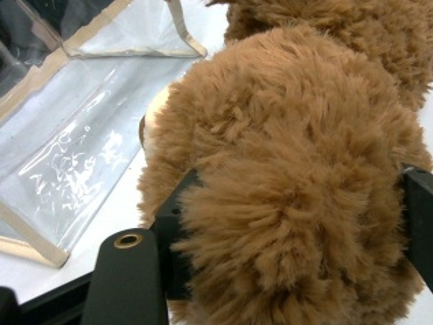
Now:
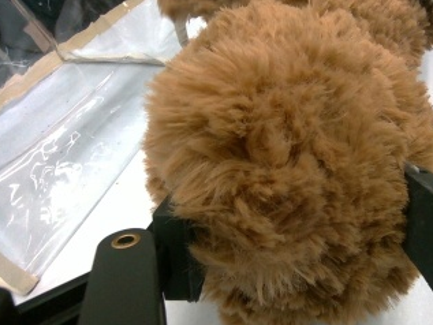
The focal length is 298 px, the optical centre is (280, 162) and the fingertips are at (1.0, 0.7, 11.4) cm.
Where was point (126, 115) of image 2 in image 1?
[133, 106]
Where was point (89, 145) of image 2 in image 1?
[101, 136]
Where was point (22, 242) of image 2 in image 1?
[51, 223]
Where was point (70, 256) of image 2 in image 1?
[94, 234]
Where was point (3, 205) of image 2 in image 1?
[31, 193]
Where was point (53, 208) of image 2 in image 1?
[74, 194]
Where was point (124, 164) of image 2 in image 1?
[135, 151]
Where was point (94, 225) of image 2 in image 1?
[112, 207]
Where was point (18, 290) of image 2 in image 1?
[53, 263]
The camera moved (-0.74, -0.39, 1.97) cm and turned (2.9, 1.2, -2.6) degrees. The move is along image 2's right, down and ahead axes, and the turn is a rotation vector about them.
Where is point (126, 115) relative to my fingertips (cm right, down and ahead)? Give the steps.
Match in image 1: (133, 106)
Lens distortion: small
Corrected for the turn = (133, 106) rotated by (-2.9, -1.2, 2.6) degrees = (129, 114)
Disparity in x = 129 - 126 = 3 px, too small to triangulate
Depth by eye ≈ 28.4 cm
Right of the camera ≈ -14.8 cm
Down from the camera ≈ -4.6 cm
From the fingertips = (right, down, depth) - fingertips = (-14.8, -4.6, 28.4) - (1.0, 0.7, 11.4) = (-15.8, -5.3, 17.0) cm
Between the fingers? no
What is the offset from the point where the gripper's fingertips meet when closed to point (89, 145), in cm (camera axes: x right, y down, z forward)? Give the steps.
Match in image 1: (101, 136)
Lens distortion: small
Corrected for the turn = (101, 136) rotated by (-2.9, -1.2, 2.6) degrees = (94, 143)
Disparity in x = 94 - 89 = 5 px, too small to triangulate
Depth by eye ≈ 26.3 cm
Right of the camera = (x - centre x) × depth / focal length = (89 - 280) × 26.3 / 298 = -16.9 cm
Down from the camera = (y - centre y) × depth / focal length = (145 - 162) × 26.3 / 298 = -1.5 cm
From the fingertips = (right, down, depth) - fingertips = (-16.9, -1.5, 26.3) - (1.0, 0.7, 11.4) = (-17.9, -2.2, 14.9) cm
Between the fingers? no
